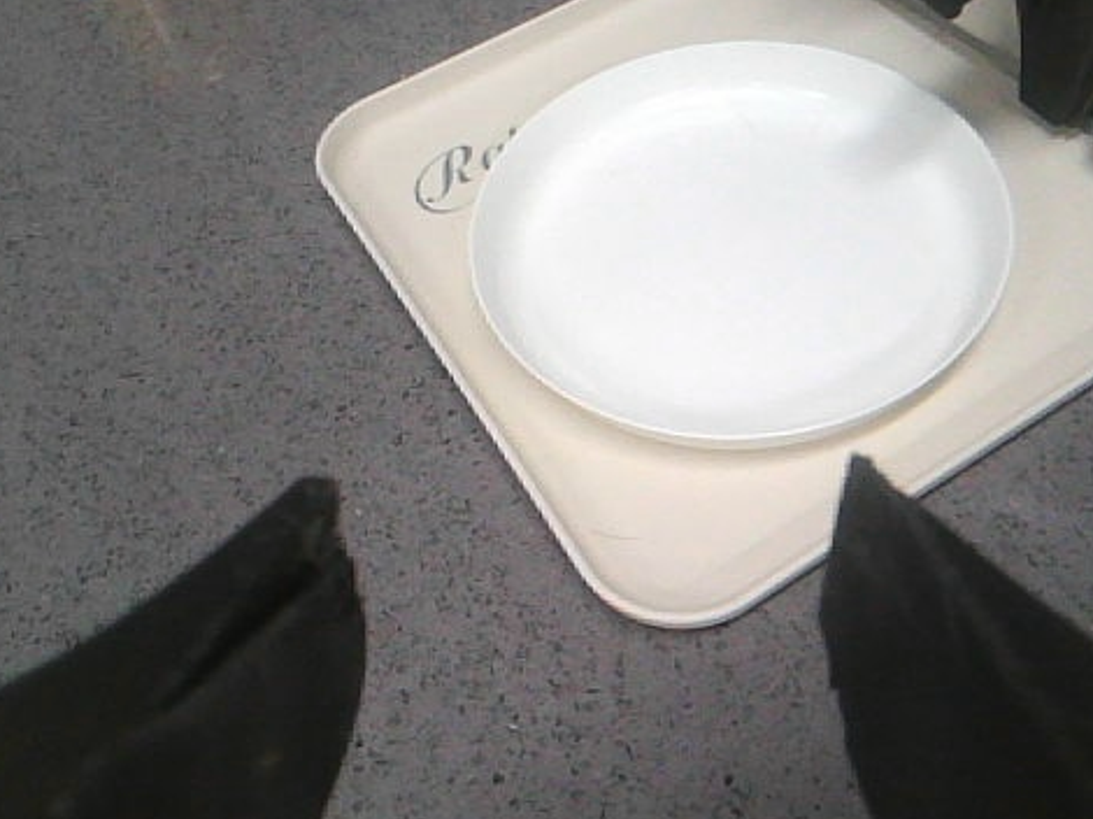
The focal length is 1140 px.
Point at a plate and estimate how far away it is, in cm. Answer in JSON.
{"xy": [743, 240], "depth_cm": 40.6}
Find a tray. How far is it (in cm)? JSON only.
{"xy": [680, 536], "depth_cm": 33.9}
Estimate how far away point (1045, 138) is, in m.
0.42
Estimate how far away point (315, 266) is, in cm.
42.9
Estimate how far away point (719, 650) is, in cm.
31.6
